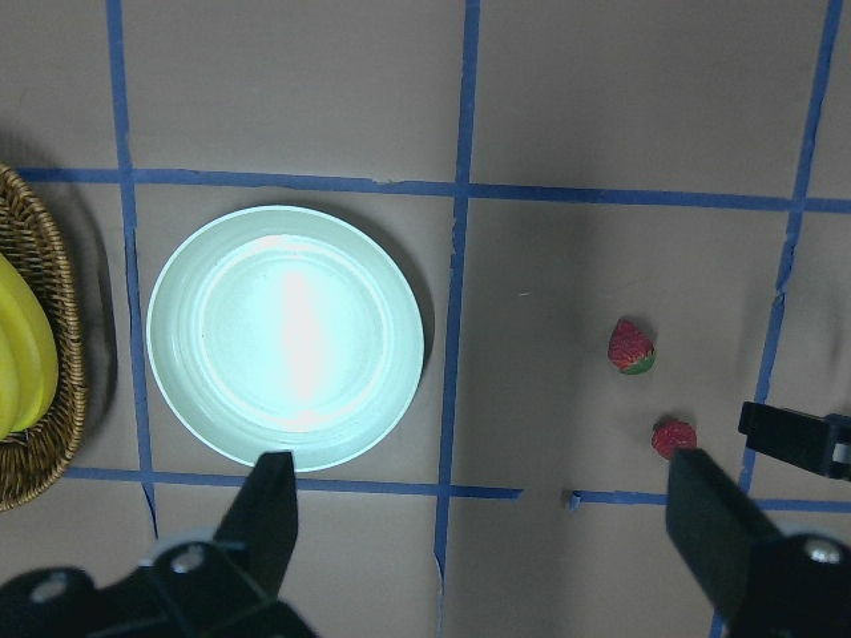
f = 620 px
Holding the gripper still, which way must the strawberry at column 630, row 348 be shifted, left or right as the camera sees it, to end up at the gripper?

left

Pushing the strawberry at column 630, row 348 from its right side in the image, would it travel toward the middle or the edge of the photo?

the middle

